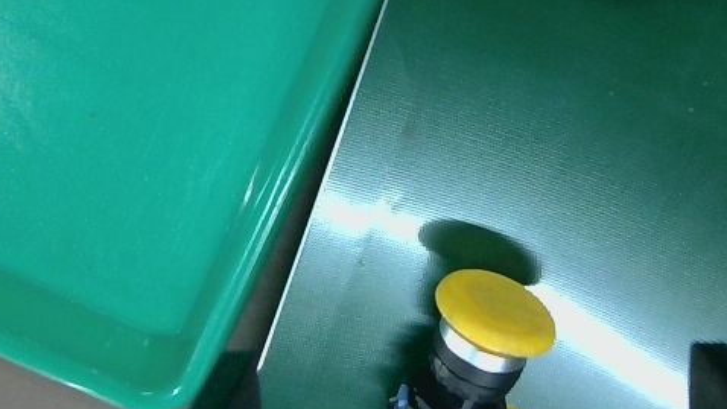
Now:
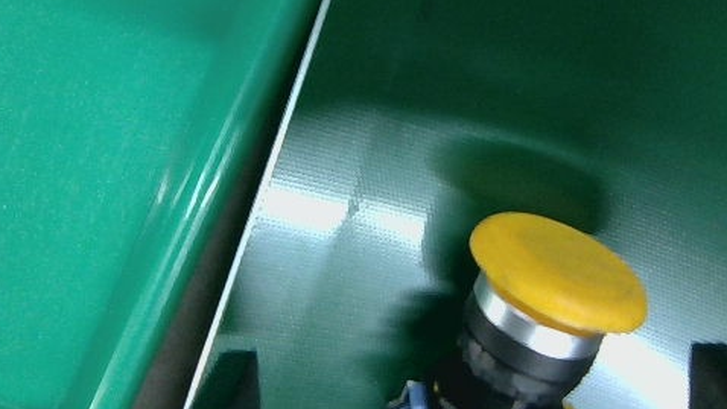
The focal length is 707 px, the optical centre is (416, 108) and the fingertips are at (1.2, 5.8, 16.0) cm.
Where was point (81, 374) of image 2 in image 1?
[194, 311]
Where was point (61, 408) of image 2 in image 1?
[180, 335]
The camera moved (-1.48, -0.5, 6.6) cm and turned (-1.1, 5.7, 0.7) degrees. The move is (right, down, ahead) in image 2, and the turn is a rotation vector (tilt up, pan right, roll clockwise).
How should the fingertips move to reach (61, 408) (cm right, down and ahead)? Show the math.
Same point in image 1: (180, 335)
Lens distortion: small
Without the rotation = (180, 335) rotated by (1.1, -5.7, -0.7) degrees = (103, 332)
Shift in y = 332 - 408 = -76 px
Pixels from centre = 332 - 108 = 224 px
Depth = (focal length * move down - pixels from centre * move ahead) / shift = (707 * (-0.5) - 224 * 6.6) / (-76) = (-353.5 - 1478.4) / (-76) = -1831.9 / (-76) = 24.1 cm
Right of the camera = (x - centre x) * depth / focal length = (61 - 416) * 24.1 / 707 = -12.1 cm
Down from the camera = (y - centre y) * depth / focal length = (408 - 108) * 24.1 / 707 = 10.2 cm
From the fingertips = (right, down, depth) - fingertips = (-12.1, 10.2, 24.1) - (1.2, 5.8, 16.0) = (-13.3, 4.4, 8.1) cm
Would closing now pinch that exact spot? no
